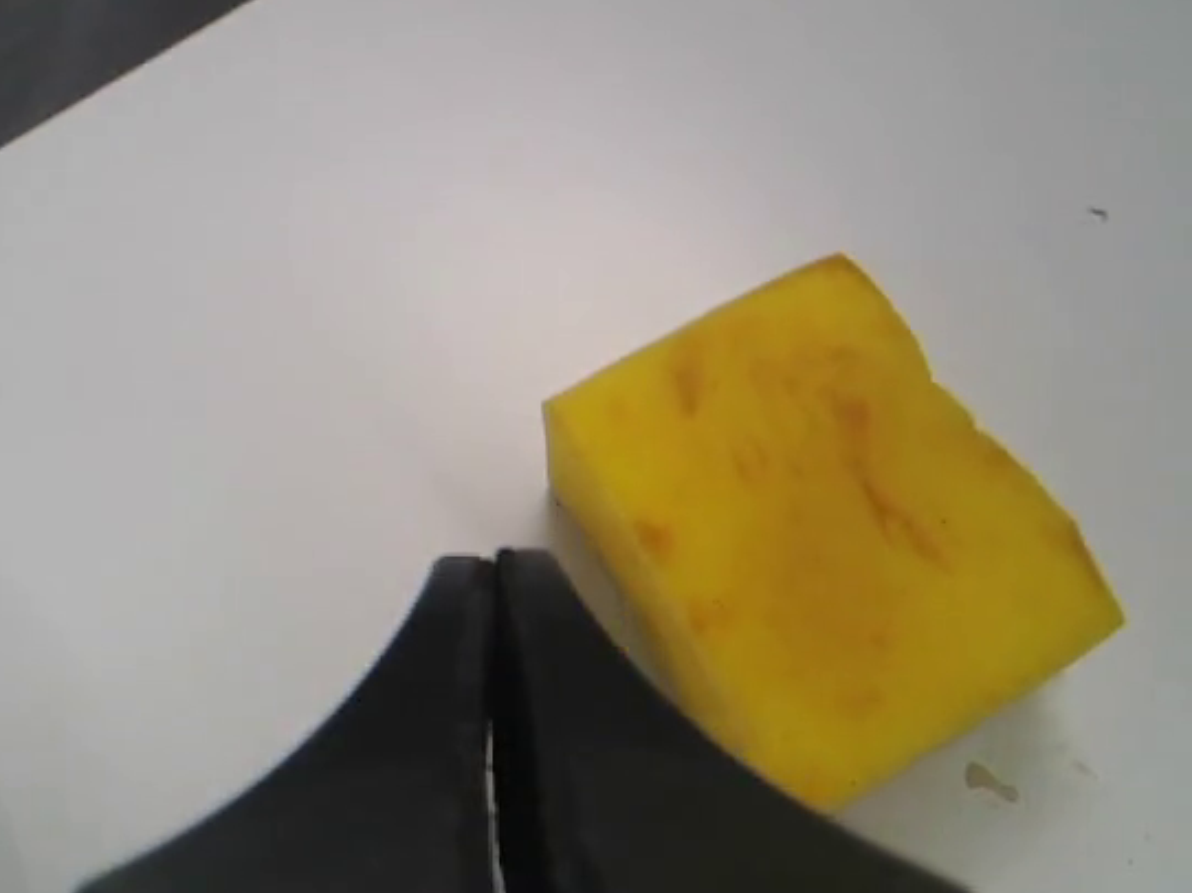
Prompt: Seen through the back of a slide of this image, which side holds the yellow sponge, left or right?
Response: Left.

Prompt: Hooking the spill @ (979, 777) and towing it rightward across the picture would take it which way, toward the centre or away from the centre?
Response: Away from the centre.

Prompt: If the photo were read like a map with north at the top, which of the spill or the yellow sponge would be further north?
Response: The yellow sponge.

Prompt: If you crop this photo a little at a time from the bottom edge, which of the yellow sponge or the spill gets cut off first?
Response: The spill.

